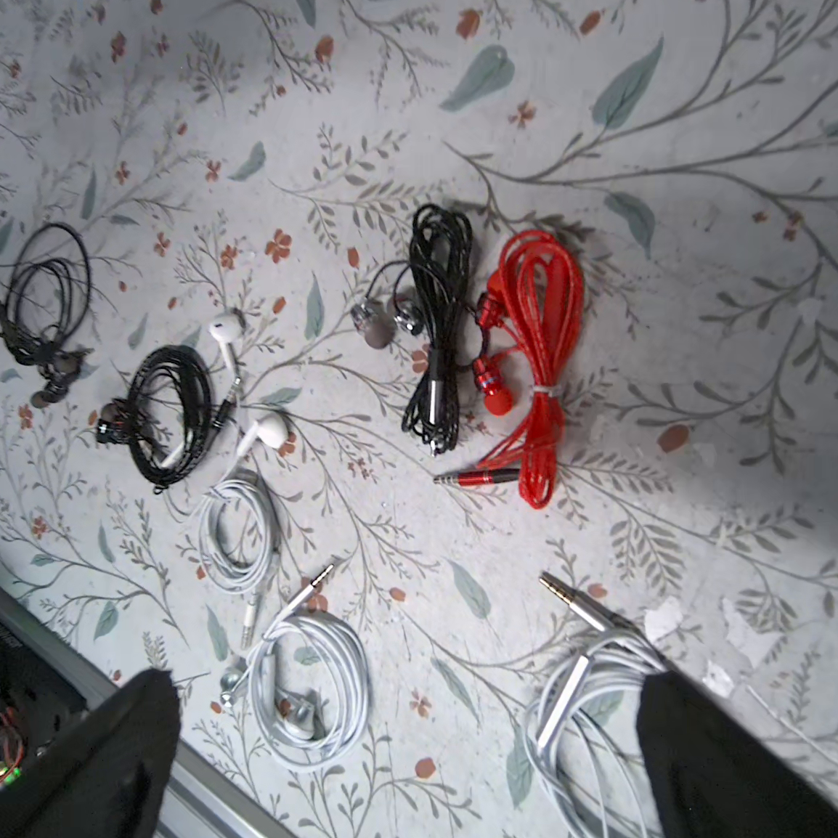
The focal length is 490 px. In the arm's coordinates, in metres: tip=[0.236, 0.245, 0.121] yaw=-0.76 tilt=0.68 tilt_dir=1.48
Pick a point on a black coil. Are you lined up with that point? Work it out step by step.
Black coil: pixel (440, 314)
Going straight down, the gripper lands at: (543, 567)
Gap right in the picture ≈ -0.039 m
Gap up in the picture ≈ 0.096 m
Picture right, in the arm's axes = (cos(yaw), sin(yaw)) = (cos(-0.76), sin(-0.76)) = (0.725, -0.689)
Picture up, in the arm's axes = (-sin(yaw), cos(yaw)) = (0.689, 0.725)
Move = gap right × picture right + gap up × picture up = -0.039 × (0.725, -0.689) + 0.096 × (0.689, 0.725) = (0.038, 0.096) m
Target = tip + move = (0.236, 0.245) + (0.038, 0.096) = (0.274, 0.341) m
Length of the move = √(0.038² + 0.096²) = 0.103 m
Lined up (within 0.02 m)? 0.103 ≥ 0.02, so no
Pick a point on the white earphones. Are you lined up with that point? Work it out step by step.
White earphones: pixel (315, 693)
Going straight down, the gripper lands at: (543, 567)
Gap right in the picture ≈ -0.115 m
Gap up in the picture ≈ -0.071 m
Picture right, in the arm's axes = (cos(yaw), sin(yaw)) = (cos(-0.76), sin(-0.76)) = (0.725, -0.689)
Picture up, in the arm's axes = (-sin(yaw), cos(yaw)) = (0.689, 0.725)
Move = gap right × picture right + gap up × picture up = -0.115 × (0.725, -0.689) + (-0.071) × (0.689, 0.725) = (-0.132, 0.028) m
Target = tip + move = (0.236, 0.245) + (-0.132, 0.028) = (0.104, 0.273) m
Length of the move = √((-0.132)² + 0.028²) = 0.135 m
Lined up (within 0.02 m)? 0.135 ≥ 0.02, so no
